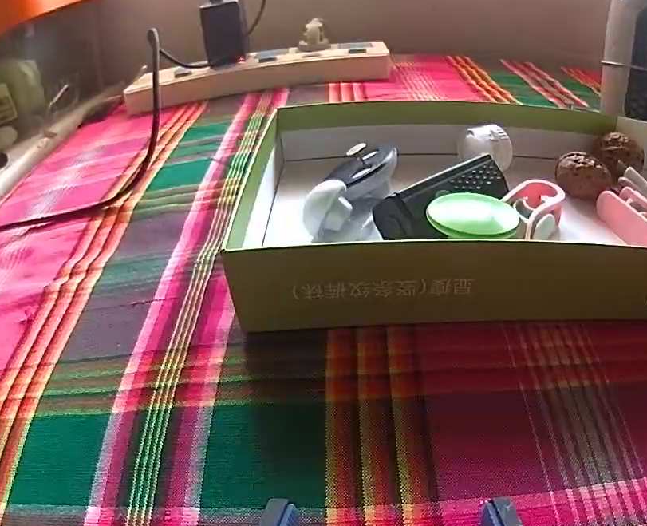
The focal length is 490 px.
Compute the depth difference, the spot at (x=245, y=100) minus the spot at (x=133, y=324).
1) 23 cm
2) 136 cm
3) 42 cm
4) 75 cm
1)
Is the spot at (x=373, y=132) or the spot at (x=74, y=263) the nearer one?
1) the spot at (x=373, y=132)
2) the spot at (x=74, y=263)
2)
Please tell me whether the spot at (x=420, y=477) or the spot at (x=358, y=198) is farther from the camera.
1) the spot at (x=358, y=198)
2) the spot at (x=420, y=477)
1)
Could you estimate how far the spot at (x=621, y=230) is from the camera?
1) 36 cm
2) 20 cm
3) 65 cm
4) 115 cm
2)
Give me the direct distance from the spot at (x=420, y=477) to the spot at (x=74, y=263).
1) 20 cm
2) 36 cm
1)
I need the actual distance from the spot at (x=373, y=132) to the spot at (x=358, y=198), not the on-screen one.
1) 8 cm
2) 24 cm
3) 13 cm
1)
